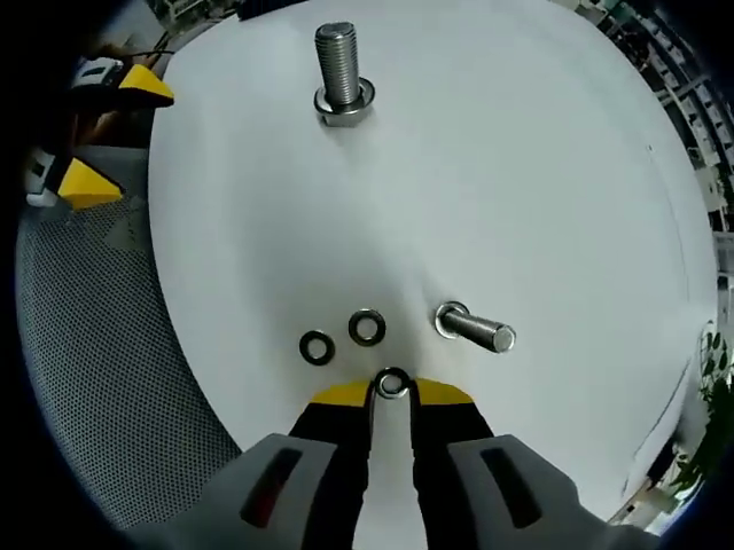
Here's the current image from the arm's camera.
Based on this photo, what's the distance between the surface at (536, 273) and the surface at (449, 351)? Reply in plain English.
=> Just about 2.9in.
Is the surface at (521, 112) farther from the camera than the surface at (350, 399), or is it the other way around? Reply in plain English.
=> The surface at (521, 112) is further away.
Quick one: depth of the surface at (449, 351)? Reply in plain English.
=> About 4.9in from the camera.
Is it the case that the surface at (557, 112) lies farther from the camera than the surface at (484, 337)? Answer yes or no.
=> Yes.
